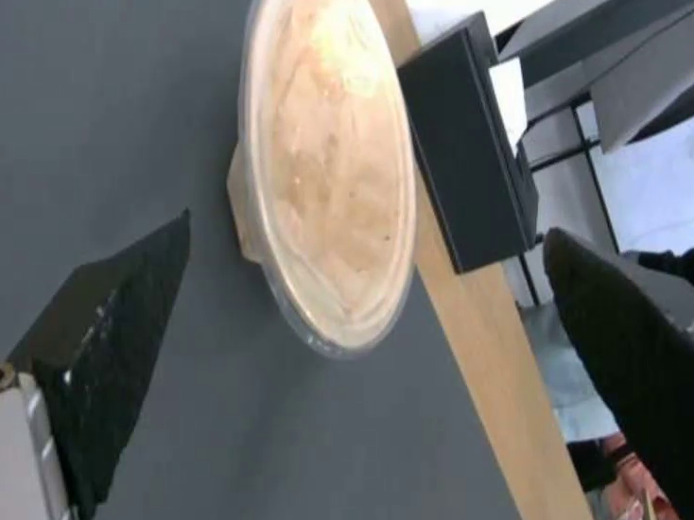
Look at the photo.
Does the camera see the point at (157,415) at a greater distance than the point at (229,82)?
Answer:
no
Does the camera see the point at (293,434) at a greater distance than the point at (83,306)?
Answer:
yes
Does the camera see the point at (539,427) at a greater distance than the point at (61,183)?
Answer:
yes
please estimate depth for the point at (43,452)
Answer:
around 2.8 inches
